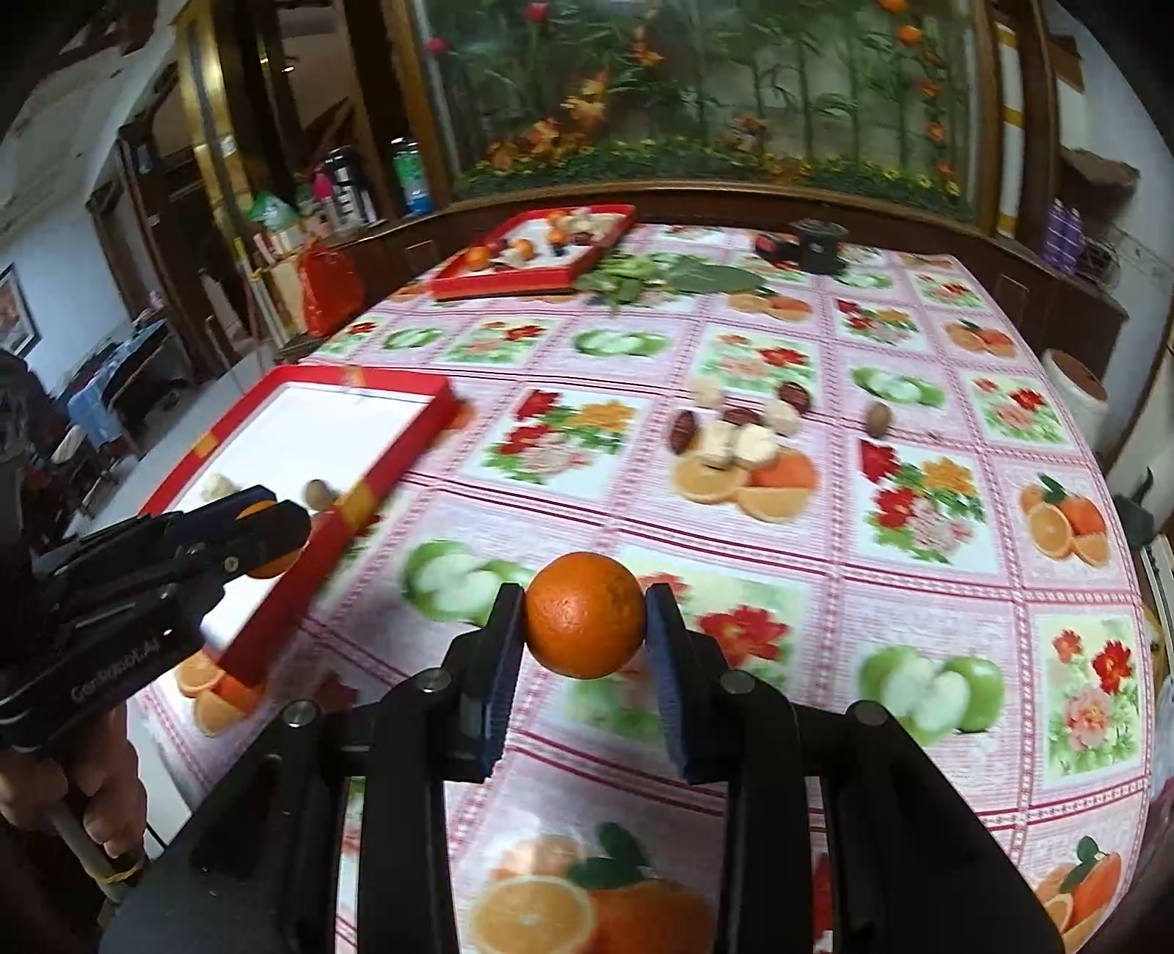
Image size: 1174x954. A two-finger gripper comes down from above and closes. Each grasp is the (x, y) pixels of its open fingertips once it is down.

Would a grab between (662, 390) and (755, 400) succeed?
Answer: Yes

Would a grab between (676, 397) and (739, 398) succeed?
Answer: Yes

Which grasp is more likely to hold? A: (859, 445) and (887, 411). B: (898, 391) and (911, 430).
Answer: A

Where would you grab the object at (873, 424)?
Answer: [[837, 430], [911, 427]]

